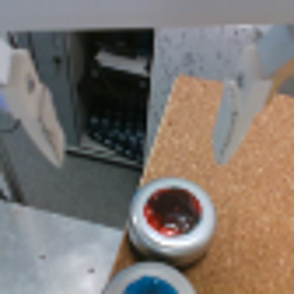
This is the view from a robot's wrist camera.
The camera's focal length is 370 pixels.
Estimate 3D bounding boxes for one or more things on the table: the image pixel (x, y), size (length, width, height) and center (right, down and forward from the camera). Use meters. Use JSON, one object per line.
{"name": "silver jar with red top", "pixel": [169, 218], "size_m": [0.063, 0.063, 0.042], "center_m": [0.018, 0.064, 0.291]}

